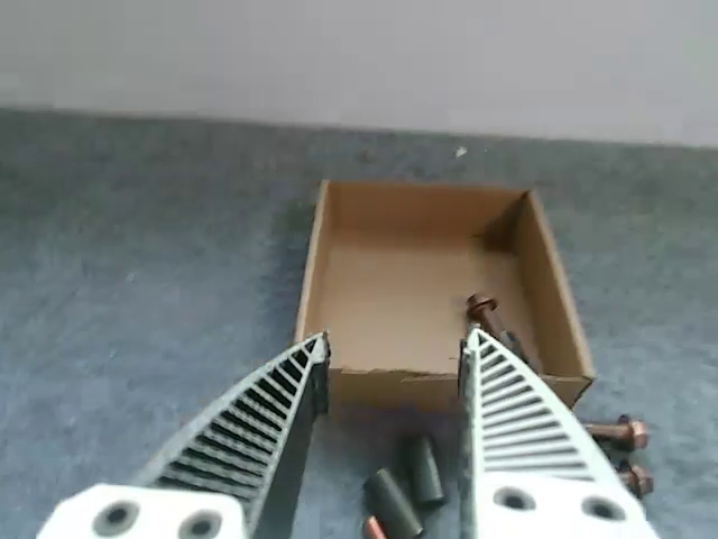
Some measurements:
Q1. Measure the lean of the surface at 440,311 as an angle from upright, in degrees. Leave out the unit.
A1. 90

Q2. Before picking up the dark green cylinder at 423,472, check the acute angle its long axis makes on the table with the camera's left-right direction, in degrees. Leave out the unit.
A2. 85

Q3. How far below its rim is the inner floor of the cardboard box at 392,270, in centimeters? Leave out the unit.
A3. 4.9

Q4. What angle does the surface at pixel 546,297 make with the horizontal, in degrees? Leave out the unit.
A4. 87

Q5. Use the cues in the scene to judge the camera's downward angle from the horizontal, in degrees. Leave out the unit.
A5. 47

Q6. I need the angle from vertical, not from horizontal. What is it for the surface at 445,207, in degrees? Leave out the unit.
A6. 0

